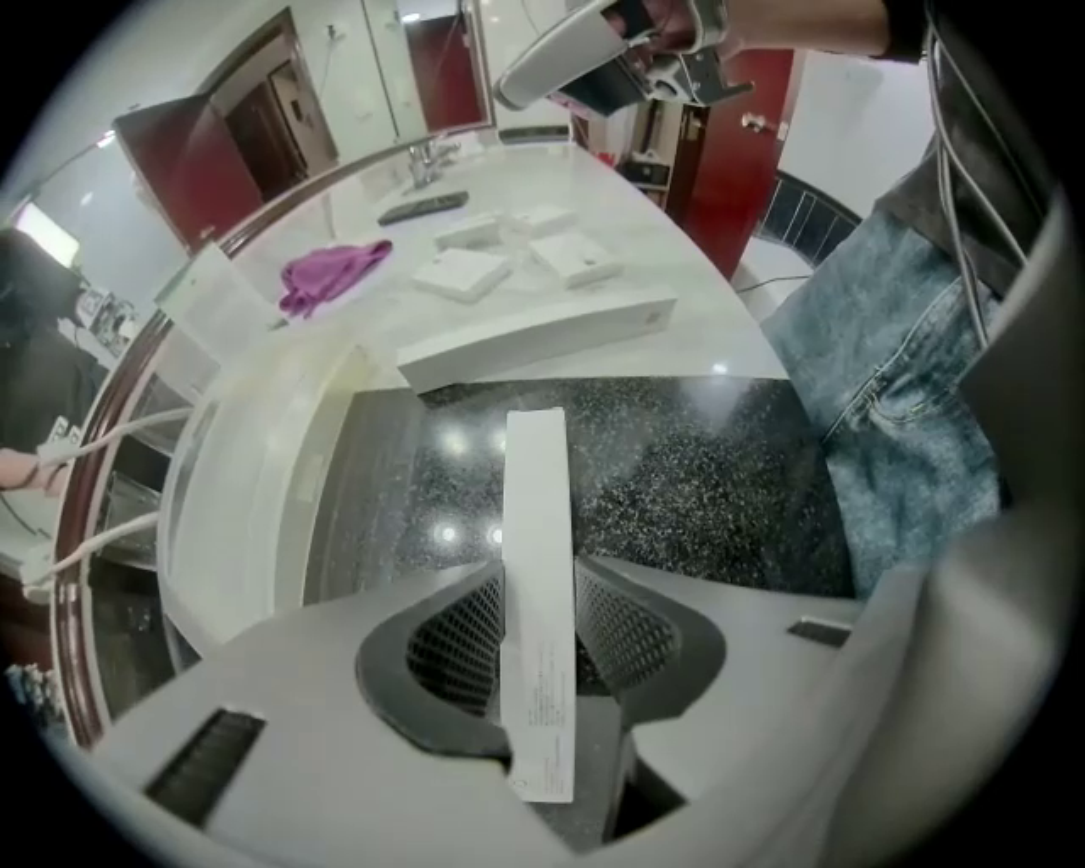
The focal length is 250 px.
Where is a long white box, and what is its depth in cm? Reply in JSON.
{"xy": [534, 343], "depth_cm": 15.5}
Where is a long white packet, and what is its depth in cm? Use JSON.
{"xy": [538, 561], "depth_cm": 11.3}
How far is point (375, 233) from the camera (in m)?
0.345
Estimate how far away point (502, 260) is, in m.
0.211
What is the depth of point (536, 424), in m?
0.137
